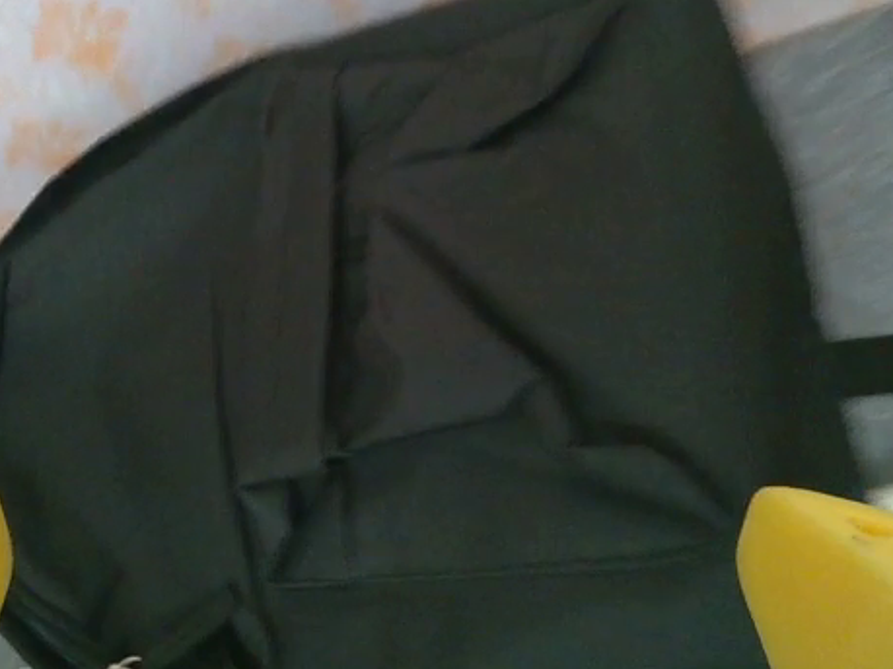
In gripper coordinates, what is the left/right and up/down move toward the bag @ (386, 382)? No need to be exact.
1 cm right, then 9 cm down
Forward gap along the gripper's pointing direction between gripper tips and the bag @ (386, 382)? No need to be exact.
approximately 16 cm
